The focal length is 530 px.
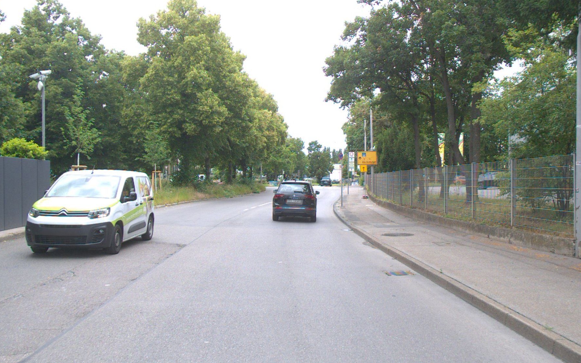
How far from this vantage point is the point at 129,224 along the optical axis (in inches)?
476

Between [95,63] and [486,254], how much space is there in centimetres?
4016

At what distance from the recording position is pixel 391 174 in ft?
92.7

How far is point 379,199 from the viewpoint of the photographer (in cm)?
3235

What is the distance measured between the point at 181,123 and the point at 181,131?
1723 mm

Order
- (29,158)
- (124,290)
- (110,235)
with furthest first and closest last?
1. (29,158)
2. (110,235)
3. (124,290)

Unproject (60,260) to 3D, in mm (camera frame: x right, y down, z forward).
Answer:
(-4476, 1458, 10174)

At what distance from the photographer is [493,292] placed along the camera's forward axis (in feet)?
22.3

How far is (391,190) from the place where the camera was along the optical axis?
28207 millimetres

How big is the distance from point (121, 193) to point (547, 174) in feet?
33.5

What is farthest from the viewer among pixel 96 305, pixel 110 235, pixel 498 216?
pixel 498 216

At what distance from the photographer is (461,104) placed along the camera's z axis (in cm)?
2295

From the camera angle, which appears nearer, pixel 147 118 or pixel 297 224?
pixel 297 224

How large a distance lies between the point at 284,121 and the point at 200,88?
33587mm

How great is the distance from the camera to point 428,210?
19056 millimetres

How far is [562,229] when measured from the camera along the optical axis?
10.7m

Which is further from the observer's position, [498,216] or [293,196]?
[293,196]

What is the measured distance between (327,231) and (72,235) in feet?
27.3

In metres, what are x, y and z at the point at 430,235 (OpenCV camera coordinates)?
(3.81, 1.39, 14.28)

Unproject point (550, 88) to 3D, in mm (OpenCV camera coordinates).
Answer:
(6470, -2209, 13078)

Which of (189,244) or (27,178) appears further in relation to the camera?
(27,178)

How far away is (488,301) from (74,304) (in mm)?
5169

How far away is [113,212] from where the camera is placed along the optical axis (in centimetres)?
1127
